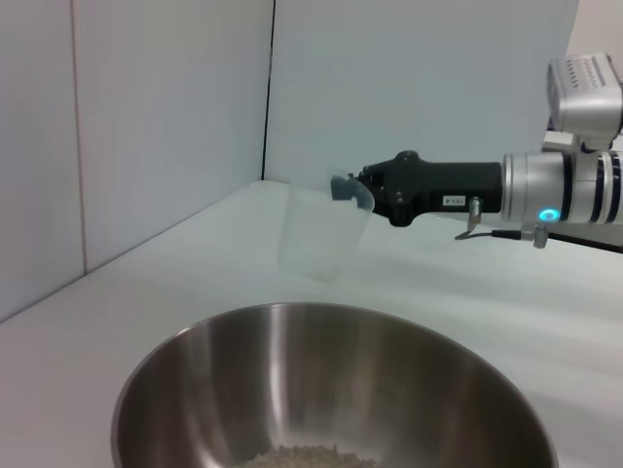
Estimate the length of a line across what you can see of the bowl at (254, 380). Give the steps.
Real span ≈ 21.6 cm
Edge pixels: (126, 385), (512, 385)
Apparent span = 512 - 126 = 386 px
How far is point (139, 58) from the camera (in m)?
0.602
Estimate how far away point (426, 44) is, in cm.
80.1
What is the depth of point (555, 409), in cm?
46.9
